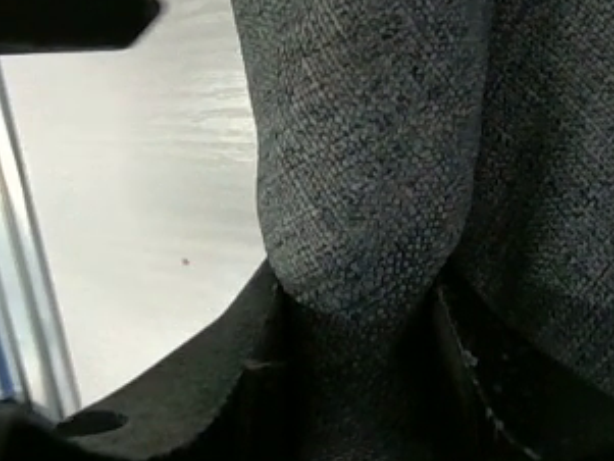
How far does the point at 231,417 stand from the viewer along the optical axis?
0.081 metres

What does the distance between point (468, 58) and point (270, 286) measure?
0.148ft

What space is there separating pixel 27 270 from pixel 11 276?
0.017 metres

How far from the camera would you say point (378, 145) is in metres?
0.111

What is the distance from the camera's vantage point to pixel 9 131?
28.0 centimetres

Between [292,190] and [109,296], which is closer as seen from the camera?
[292,190]

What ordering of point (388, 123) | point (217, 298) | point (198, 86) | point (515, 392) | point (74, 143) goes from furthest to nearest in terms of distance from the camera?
1. point (74, 143)
2. point (217, 298)
3. point (198, 86)
4. point (388, 123)
5. point (515, 392)

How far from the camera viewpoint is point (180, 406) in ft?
0.270

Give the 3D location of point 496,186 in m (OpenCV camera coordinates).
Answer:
(0.031, -0.007, 0.127)

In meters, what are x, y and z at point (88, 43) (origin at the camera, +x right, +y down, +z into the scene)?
(-0.041, -0.035, 0.150)

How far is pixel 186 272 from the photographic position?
0.221m

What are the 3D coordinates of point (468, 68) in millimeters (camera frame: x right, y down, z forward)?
(23, -23, 112)

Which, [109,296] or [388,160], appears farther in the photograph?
[109,296]

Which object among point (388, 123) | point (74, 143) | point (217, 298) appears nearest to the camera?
point (388, 123)

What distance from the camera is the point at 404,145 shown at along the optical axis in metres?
0.111

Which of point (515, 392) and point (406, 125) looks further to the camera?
point (406, 125)

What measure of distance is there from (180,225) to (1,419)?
0.180 metres

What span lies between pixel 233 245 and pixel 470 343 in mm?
107

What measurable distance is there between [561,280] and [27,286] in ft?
0.766

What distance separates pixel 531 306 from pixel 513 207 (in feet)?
0.055

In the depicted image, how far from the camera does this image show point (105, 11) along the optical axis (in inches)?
5.94

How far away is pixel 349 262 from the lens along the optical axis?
4.55 inches

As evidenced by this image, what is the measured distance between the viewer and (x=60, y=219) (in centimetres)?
27.1
